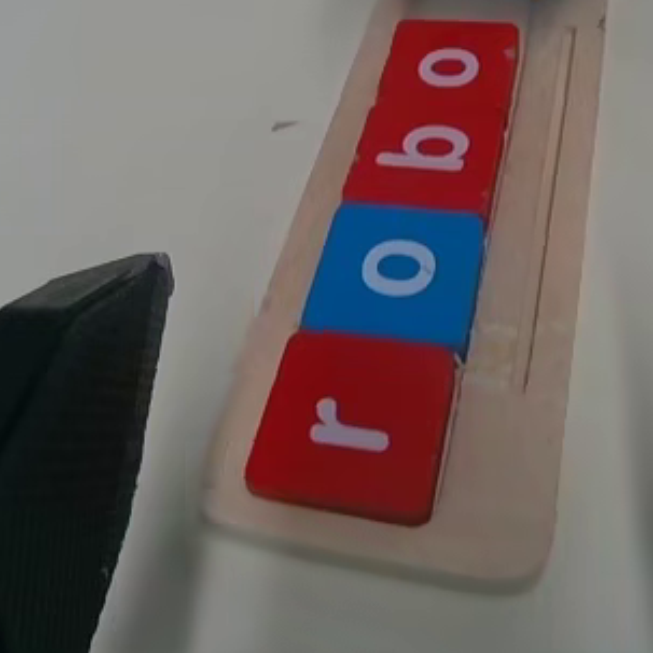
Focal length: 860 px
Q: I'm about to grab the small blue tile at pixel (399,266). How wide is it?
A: Around 30 mm
